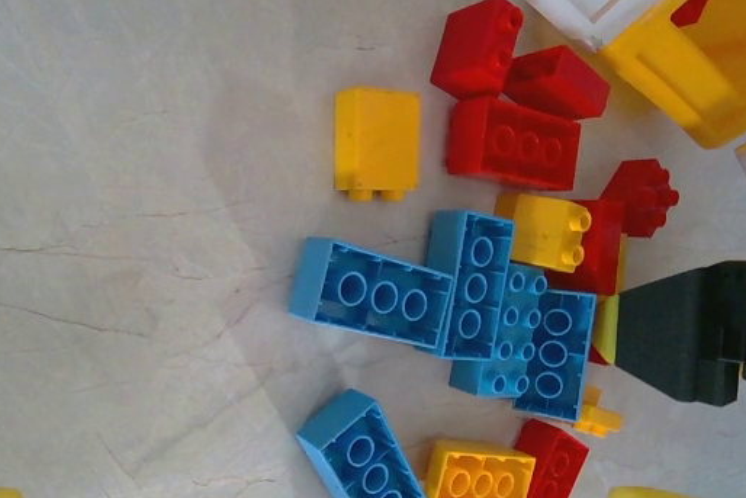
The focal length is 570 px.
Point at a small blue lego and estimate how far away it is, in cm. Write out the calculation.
Location: (499, 376)
Edge pixels: (486, 397), (515, 264)
Apparent size = √((515 - 486)² + (397 - 264)²) = 136 px
Actual size ≈ 6.3 cm
Depth = focal length × actual size / apparent size = 570 × 6.3 / 136 = 26.4 cm
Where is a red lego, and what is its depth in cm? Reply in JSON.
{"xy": [481, 32], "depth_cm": 22.8}
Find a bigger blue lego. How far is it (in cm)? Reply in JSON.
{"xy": [349, 442], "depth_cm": 22.6}
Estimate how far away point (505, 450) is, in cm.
28.4
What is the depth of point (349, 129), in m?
0.220
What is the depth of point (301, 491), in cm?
24.5
